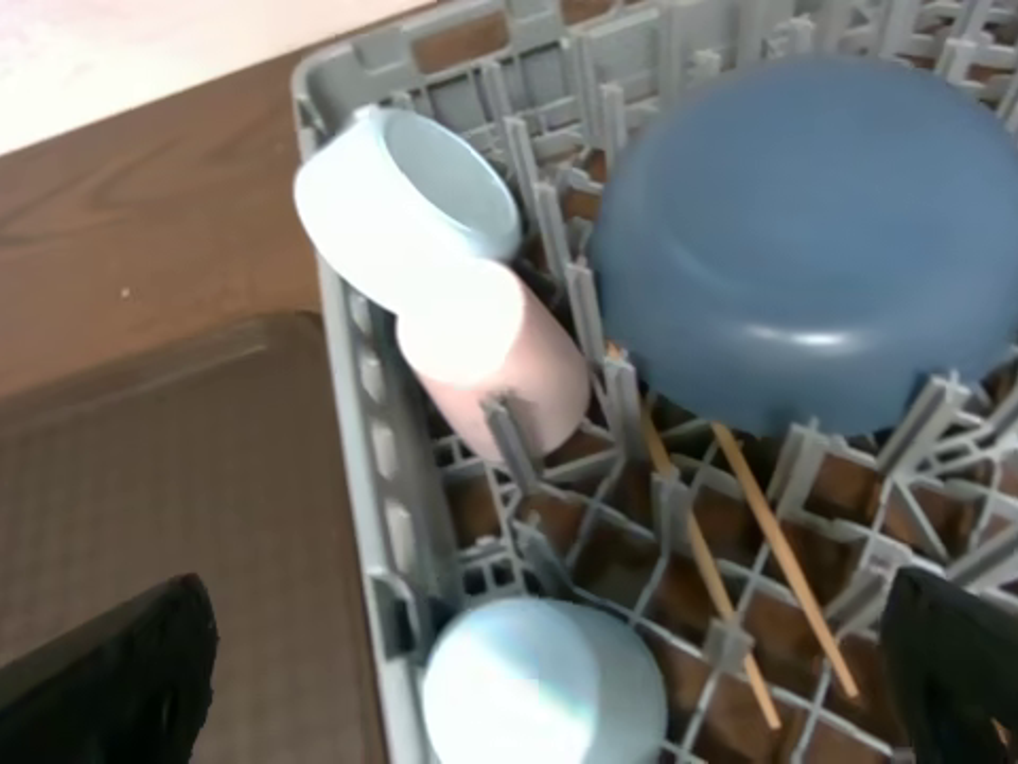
Question: How much jaw opening does the pinkish-white cup at <484, 340> require? Reply in plain English.
Answer: I'd put it at 0.063m.

